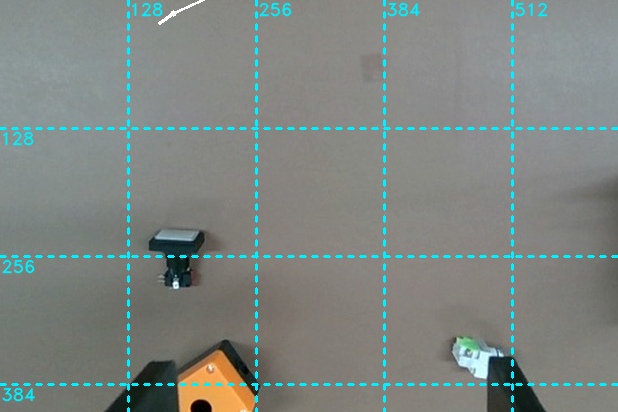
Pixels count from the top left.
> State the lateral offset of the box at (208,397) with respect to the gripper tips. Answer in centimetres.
Left 15.4 cm.
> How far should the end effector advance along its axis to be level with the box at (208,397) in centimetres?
Approx. 35.2 cm.
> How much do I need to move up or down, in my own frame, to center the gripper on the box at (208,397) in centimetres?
Down 19.9 cm.
